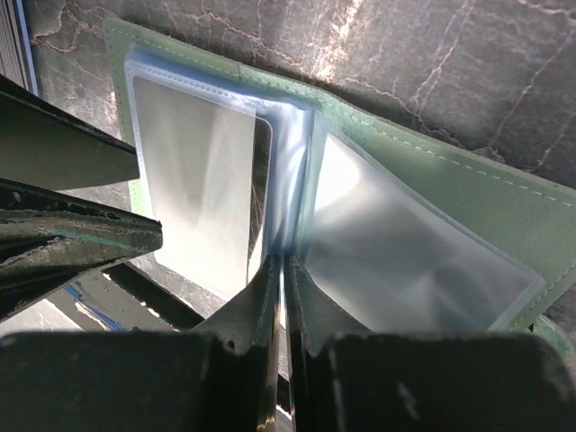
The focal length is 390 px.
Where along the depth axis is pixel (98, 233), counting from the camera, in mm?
119 millimetres.
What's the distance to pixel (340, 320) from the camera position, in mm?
Maybe 84 millimetres.
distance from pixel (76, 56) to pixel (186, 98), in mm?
About 65 millimetres apart.
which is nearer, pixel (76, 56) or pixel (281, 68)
Pixel (281, 68), I think.
